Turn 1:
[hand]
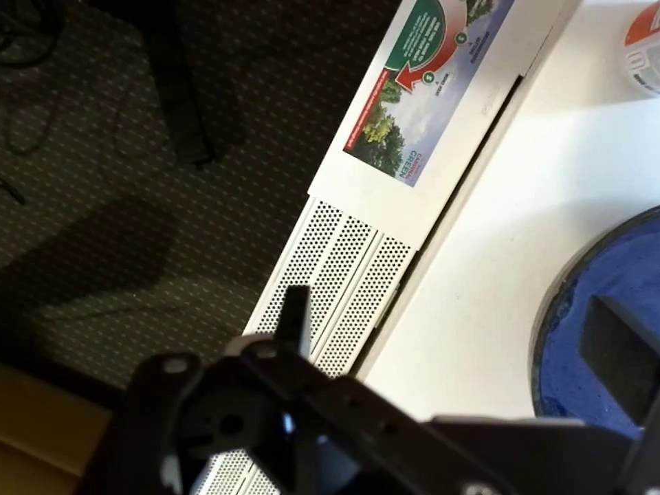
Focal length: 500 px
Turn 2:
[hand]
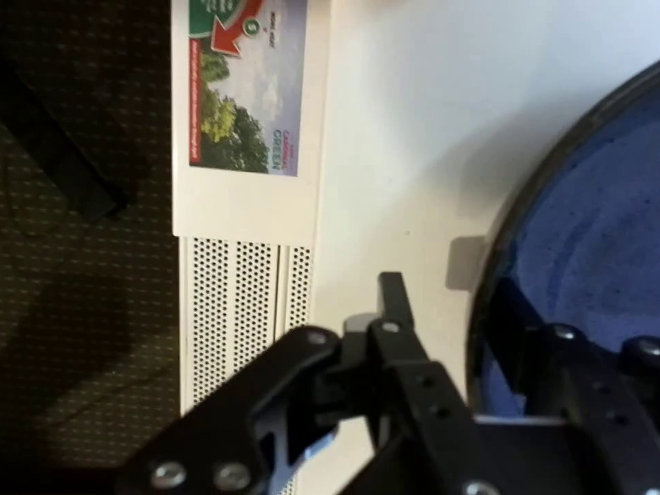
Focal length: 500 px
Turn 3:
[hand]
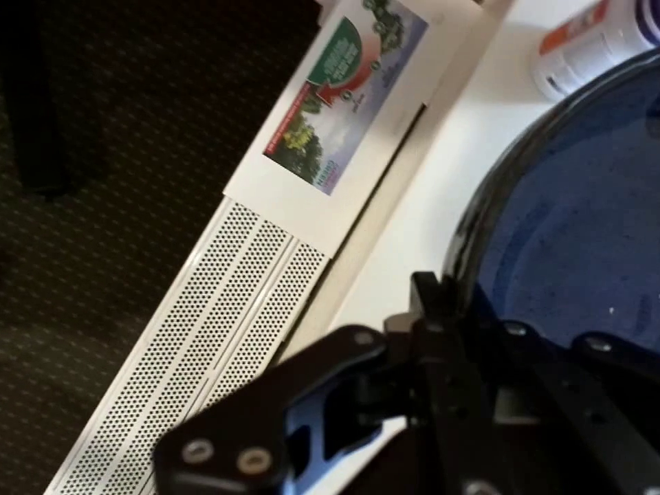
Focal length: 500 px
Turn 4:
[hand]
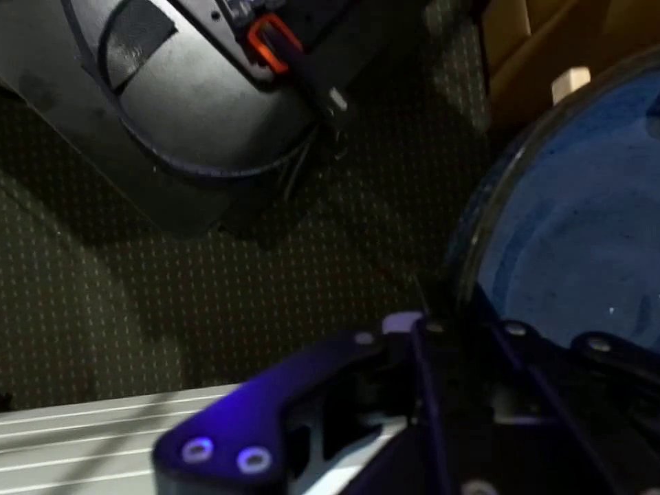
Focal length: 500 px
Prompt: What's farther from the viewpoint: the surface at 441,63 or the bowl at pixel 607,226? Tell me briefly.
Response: That's the surface at 441,63.

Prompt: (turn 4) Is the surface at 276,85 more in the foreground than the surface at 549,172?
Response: no

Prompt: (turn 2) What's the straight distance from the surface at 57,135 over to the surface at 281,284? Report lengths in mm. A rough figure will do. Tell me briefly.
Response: Somewhere around 742 millimeters.

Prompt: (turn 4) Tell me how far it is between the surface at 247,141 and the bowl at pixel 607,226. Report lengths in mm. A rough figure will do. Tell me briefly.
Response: Around 316 millimeters.

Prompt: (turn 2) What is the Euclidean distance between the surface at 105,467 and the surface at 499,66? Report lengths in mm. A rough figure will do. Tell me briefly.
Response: roughly 1322 millimeters

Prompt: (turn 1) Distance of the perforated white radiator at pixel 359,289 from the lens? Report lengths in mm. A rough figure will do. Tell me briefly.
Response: It's about 488 millimeters away.

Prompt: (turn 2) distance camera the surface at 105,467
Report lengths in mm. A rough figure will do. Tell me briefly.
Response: Roughly 1206 millimeters.

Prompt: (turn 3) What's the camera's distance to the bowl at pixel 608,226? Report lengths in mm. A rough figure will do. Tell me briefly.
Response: It's roughly 183 millimeters from the lens.

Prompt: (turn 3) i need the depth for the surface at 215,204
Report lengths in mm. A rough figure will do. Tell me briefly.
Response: Approximately 1083 millimeters.

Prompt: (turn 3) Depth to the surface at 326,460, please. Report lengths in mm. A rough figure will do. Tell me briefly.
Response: 110 millimeters.

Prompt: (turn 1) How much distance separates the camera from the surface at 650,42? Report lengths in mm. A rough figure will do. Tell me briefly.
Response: Roughly 241 millimeters.

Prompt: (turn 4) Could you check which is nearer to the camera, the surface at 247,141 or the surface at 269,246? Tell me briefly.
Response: Should be the surface at 247,141.

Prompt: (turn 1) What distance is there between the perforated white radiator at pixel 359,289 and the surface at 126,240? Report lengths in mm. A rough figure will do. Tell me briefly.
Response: ~878 millimeters

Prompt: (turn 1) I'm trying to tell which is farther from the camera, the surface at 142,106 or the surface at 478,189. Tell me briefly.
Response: The surface at 142,106 is the more distant one.

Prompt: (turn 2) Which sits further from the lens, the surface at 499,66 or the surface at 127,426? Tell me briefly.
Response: That would be the surface at 127,426.

